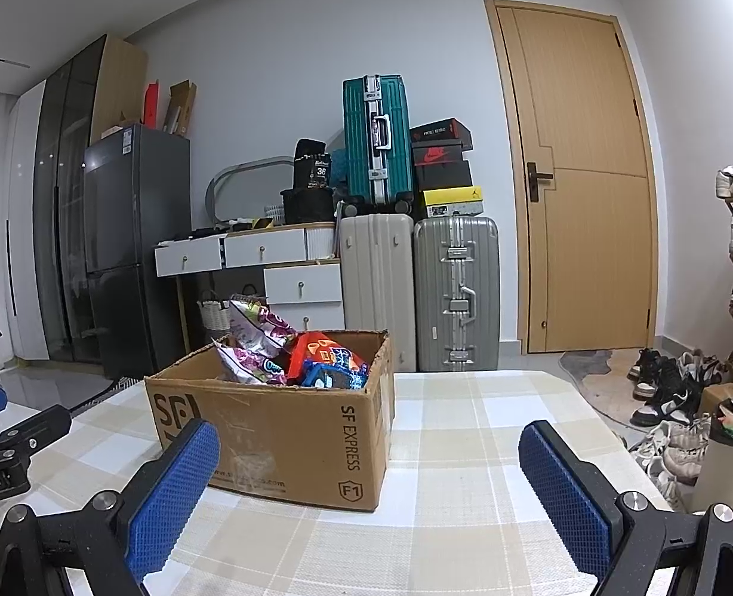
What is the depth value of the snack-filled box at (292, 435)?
0.25 m.
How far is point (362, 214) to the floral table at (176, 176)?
I can't see the floral table here.
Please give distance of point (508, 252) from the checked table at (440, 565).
2.04 m.
